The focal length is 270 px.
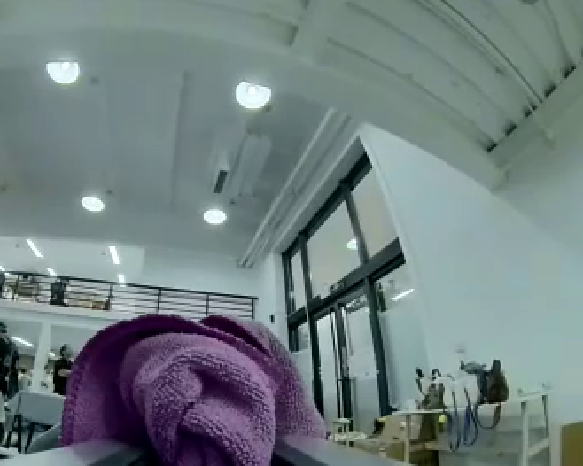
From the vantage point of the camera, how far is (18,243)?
4.289 m

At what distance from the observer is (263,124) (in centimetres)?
476.7

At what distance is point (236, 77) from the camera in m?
1.371

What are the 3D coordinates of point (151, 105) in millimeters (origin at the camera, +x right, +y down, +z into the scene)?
(-2212, -2294, 4086)

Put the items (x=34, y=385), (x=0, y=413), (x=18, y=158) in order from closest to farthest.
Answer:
(x=0, y=413)
(x=34, y=385)
(x=18, y=158)

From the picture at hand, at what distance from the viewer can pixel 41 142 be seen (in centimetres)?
383.9

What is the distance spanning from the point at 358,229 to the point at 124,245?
5247mm

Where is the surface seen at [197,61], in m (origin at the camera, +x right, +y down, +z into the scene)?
(-0.419, -0.902, 1.254)

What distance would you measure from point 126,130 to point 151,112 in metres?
0.609

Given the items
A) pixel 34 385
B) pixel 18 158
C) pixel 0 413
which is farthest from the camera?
pixel 18 158

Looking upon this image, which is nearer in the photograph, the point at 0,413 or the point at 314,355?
the point at 0,413

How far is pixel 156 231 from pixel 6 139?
3.998m

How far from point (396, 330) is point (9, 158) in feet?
25.497

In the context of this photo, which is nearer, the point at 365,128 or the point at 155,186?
the point at 365,128

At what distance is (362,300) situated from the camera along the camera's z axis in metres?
4.049

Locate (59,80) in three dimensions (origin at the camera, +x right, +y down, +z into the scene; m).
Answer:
(-3.038, -2.440, 2.788)

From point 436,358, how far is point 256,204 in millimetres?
4725

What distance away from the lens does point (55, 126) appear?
3.751 meters

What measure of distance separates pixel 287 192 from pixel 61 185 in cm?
496.5

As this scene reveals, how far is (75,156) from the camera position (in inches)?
169.07

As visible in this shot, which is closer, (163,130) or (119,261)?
(163,130)

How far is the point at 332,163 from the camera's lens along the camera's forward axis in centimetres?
480.8

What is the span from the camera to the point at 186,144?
475.7cm
